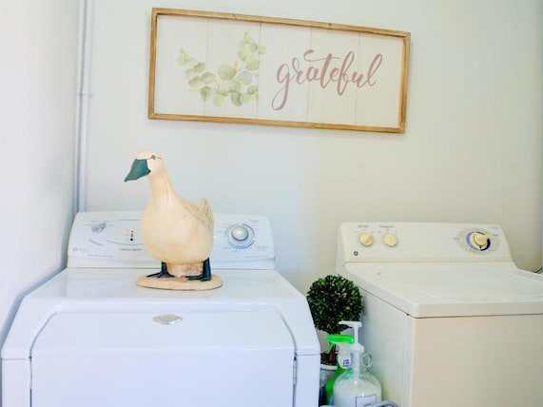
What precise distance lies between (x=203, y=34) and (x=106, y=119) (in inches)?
17.4

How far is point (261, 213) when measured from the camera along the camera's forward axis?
1.61 metres

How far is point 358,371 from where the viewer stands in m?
1.08

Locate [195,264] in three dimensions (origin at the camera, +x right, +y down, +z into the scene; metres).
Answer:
(-0.18, 0.15, 1.09)

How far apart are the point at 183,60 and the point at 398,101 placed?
786mm

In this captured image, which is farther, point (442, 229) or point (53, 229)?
point (442, 229)

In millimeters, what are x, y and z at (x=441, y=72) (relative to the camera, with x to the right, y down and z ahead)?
(644, -495, 1705)

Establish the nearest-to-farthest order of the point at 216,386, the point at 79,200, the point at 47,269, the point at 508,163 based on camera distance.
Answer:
the point at 216,386, the point at 47,269, the point at 79,200, the point at 508,163

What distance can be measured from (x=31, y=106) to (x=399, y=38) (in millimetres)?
1251

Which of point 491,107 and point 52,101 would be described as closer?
point 52,101

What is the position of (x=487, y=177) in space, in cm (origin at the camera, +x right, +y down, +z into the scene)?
(84, -10, 175)

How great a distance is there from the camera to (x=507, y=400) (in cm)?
101

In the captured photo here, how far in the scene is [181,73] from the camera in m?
1.54

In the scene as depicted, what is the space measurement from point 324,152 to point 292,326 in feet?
2.82

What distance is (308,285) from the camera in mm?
1633

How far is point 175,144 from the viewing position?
5.13 ft

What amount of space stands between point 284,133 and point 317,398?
97 cm

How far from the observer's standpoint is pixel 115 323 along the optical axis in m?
0.87

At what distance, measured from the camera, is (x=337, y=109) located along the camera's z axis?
163cm

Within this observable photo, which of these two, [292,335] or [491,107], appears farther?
[491,107]

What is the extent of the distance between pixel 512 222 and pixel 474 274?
21.5 inches

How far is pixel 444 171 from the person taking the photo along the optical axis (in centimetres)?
172

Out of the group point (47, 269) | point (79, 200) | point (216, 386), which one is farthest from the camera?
point (79, 200)
